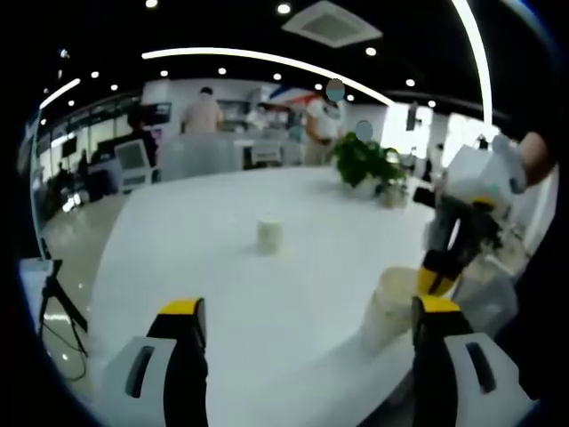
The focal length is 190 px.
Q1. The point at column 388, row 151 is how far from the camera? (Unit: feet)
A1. 2.5 ft

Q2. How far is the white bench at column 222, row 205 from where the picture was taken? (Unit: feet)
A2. 2.2 ft

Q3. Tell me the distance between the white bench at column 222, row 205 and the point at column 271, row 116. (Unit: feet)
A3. 16.1 ft

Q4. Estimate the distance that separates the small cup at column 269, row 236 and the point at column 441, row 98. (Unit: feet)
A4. 16.5 ft

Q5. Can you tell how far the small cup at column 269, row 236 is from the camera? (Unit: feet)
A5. 1.4 ft

